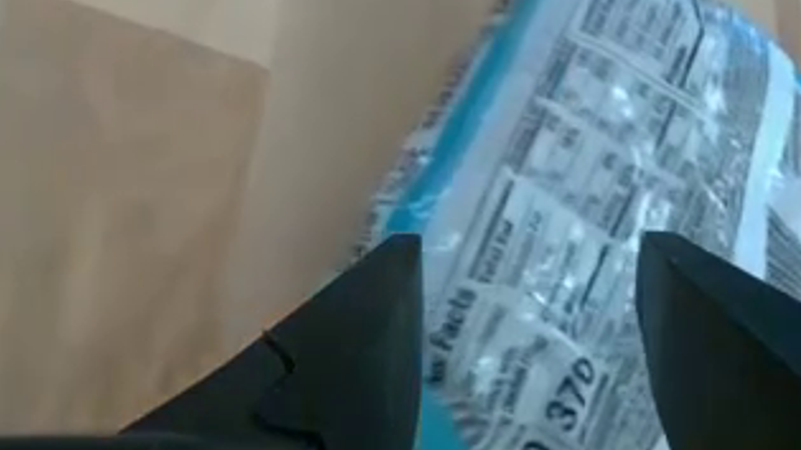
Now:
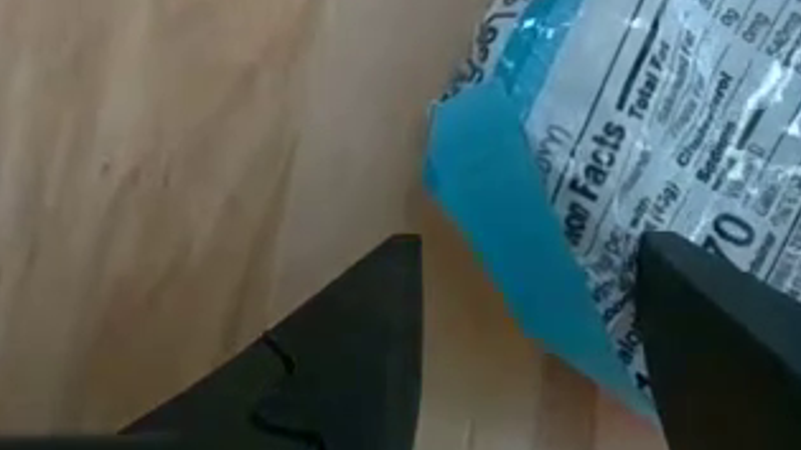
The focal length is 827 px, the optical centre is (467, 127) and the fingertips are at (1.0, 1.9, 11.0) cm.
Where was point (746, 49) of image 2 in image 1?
[582, 223]
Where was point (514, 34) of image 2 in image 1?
[393, 217]
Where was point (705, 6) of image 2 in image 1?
[547, 191]
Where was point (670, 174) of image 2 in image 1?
[535, 326]
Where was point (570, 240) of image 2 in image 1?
[435, 385]
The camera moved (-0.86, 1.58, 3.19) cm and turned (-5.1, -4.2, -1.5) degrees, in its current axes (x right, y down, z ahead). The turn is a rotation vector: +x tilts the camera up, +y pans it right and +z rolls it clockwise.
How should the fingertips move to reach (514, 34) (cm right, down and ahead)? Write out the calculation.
In image 1: (393, 217)
Lens distortion: small
Corrected for the turn = (393, 217) rotated by (5.1, 4.2, 1.5) degrees = (453, 142)
Shift in y = 142 - 34 = 108 px
Pixels from centre = 142 - 127 = 15 px
Depth = (focal length * move down - pixels from centre * move ahead) / shift = (827 * 1.58 - 15 * 3.19) / 108 = (1306.66 - 47.85) / 108 = 1258.81 / 108 = 11.7 cm
Right of the camera = (x - centre x) * depth / focal length = (514 - 467) * 11.7 / 827 = 0.7 cm
Down from the camera = (y - centre y) * depth / focal length = (34 - 127) * 11.7 / 827 = -1.3 cm
Offset = (right, down, depth) - fingertips = (0.7, -1.3, 11.7) - (1.0, 1.9, 11.0) = (-0.3, -3.2, 0.7) cm
Between the fingers? no
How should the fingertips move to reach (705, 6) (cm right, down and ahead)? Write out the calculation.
In image 1: (547, 191)
Lens distortion: small
Corrected for the turn = (547, 191) rotated by (5.1, 4.2, 1.5) degrees = (608, 120)
Shift in y = 120 - 6 = 114 px
Pixels from centre = 120 - 127 = -7 px
Depth = (focal length * move down - pixels from centre * move ahead) / shift = (827 * 1.58 - (-7) * 3.19) / 114 = (1306.66 - (-22.33)) / 114 = 1328.99 / 114 = 11.7 cm
Right of the camera = (x - centre x) * depth / focal length = (705 - 467) * 11.7 / 827 = 3.4 cm
Down from the camera = (y - centre y) * depth / focal length = (6 - 127) * 11.7 / 827 = -1.7 cm
Offset = (right, down, depth) - fingertips = (3.4, -1.7, 11.7) - (1.0, 1.9, 11.0) = (2.4, -3.6, 0.7) cm
Between the fingers? no
